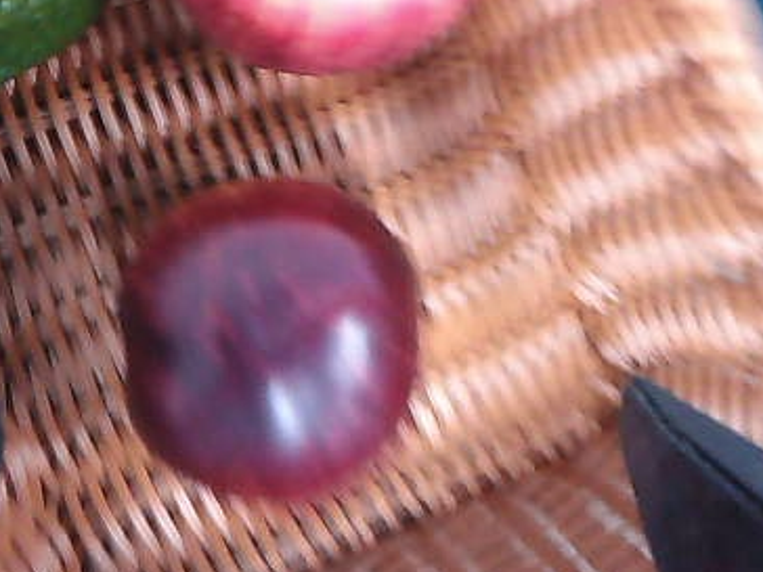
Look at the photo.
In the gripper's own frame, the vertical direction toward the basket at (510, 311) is down.
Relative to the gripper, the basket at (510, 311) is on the right.
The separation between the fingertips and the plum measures 0.04 m.
